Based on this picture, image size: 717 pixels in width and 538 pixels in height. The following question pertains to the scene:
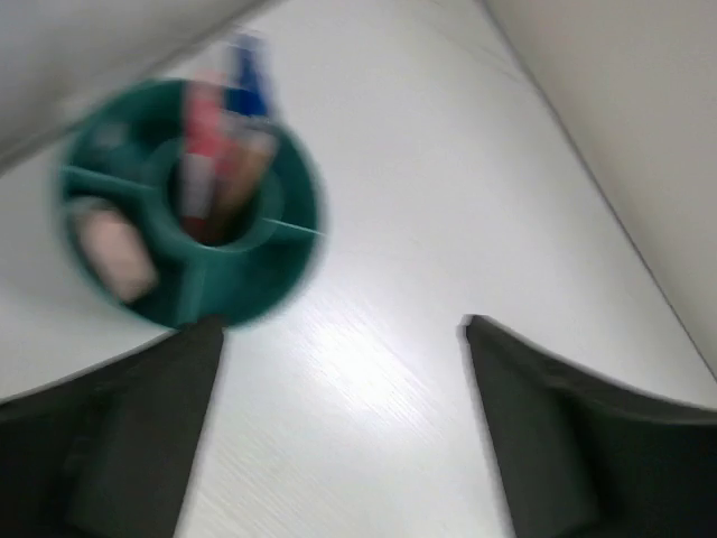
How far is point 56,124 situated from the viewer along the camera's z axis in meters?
0.325

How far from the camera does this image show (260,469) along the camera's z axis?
0.338 m

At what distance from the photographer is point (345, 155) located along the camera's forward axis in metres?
0.412

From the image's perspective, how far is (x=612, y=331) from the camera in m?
0.604

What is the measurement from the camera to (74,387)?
0.085 metres

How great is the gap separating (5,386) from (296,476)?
0.210 m

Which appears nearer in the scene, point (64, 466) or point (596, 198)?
point (64, 466)

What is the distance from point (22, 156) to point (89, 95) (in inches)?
3.31

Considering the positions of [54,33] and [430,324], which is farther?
[430,324]

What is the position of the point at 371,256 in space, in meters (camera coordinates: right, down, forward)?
(0.009, -0.018, 0.413)

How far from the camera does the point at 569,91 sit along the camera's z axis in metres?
0.568

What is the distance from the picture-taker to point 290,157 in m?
0.285

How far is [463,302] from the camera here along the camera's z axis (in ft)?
1.528

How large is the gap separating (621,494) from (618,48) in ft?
1.931

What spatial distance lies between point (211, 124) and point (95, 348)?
176 mm

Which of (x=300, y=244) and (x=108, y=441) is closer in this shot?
(x=108, y=441)

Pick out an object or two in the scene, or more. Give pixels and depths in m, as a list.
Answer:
- blue-capped pen [248, 79]: 0.231 m
- round teal container [281, 240]: 0.286 m
- pink pen [203, 135]: 0.221 m

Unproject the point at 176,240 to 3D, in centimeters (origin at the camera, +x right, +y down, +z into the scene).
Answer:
(-9.7, -1.8, 22.9)
